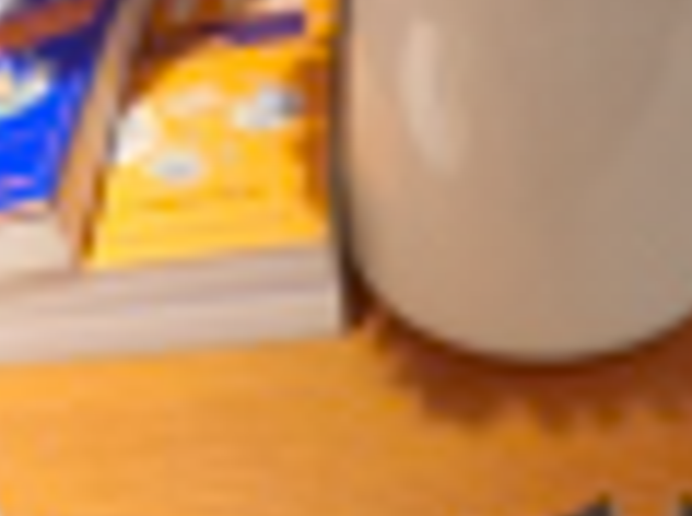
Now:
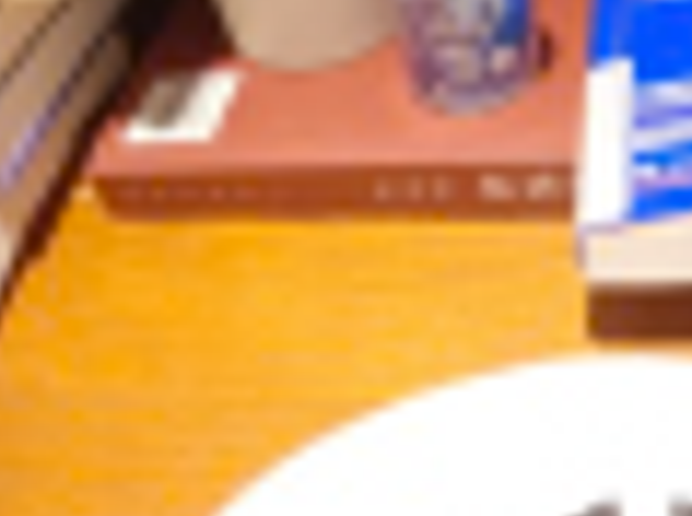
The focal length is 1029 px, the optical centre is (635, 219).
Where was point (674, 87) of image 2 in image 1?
out of view
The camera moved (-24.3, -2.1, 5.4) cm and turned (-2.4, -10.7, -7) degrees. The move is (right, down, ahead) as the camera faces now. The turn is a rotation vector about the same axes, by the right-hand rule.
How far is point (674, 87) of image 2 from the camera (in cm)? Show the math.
Match in image 1: out of view, so can't triangulate
Depth ≈ 26.6 cm
